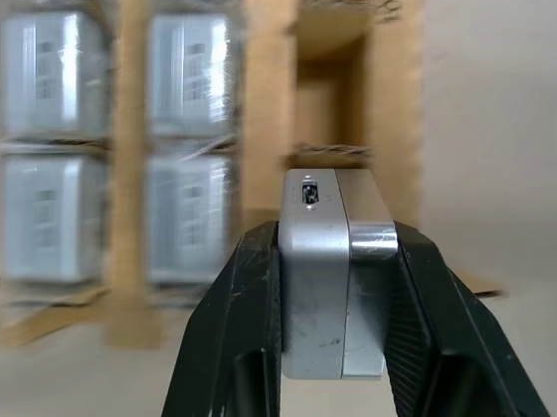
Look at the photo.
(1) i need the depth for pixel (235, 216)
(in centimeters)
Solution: 12.3cm
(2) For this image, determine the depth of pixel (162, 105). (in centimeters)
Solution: 12.1cm
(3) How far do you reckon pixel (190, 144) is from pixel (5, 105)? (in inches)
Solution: 2.3in
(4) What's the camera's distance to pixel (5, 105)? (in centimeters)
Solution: 12.3cm
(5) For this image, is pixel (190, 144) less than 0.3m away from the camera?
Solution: Yep
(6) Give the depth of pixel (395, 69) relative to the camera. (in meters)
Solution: 0.127m
